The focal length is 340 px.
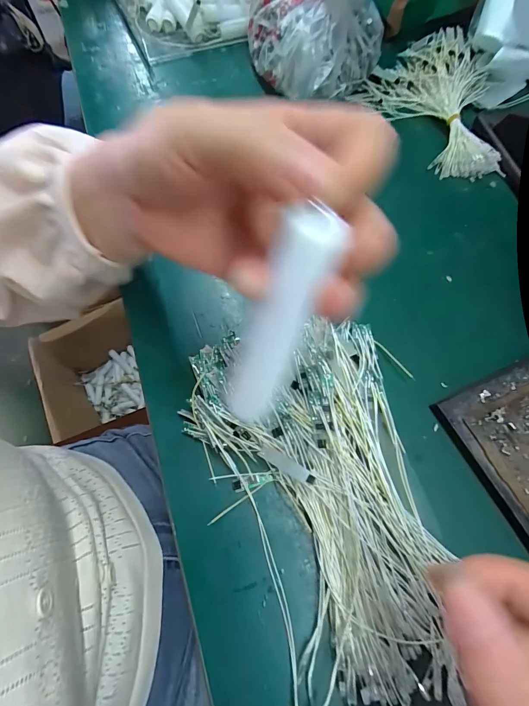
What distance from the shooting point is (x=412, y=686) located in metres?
0.172

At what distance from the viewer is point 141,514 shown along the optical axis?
1.076 ft

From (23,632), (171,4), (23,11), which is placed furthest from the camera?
(23,11)

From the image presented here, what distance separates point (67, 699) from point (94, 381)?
889 mm

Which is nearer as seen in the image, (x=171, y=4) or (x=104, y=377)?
(x=171, y=4)

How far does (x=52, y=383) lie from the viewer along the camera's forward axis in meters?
0.923

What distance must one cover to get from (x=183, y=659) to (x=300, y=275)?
1.241 ft

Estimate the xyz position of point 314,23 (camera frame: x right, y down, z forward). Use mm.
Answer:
(53, -348, 356)

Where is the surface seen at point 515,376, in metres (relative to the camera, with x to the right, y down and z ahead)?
(0.182, 0.017, 0.244)

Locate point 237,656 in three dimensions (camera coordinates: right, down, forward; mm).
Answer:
(-15, 168, 187)

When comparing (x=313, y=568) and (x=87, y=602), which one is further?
(x=87, y=602)

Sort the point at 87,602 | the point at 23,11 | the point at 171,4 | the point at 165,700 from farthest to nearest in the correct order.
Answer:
the point at 23,11 > the point at 171,4 > the point at 165,700 > the point at 87,602

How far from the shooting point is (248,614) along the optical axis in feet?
0.637

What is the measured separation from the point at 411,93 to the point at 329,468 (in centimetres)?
44.0

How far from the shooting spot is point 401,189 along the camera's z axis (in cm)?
34.7

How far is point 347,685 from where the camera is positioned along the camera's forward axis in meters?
0.176

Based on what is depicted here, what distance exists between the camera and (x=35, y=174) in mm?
191

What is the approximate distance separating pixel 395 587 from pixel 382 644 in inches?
1.10

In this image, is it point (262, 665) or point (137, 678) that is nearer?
point (262, 665)

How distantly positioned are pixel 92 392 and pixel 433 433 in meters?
0.975

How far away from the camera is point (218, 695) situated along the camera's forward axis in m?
0.182

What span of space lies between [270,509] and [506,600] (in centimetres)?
13.0

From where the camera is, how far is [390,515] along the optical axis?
0.205m
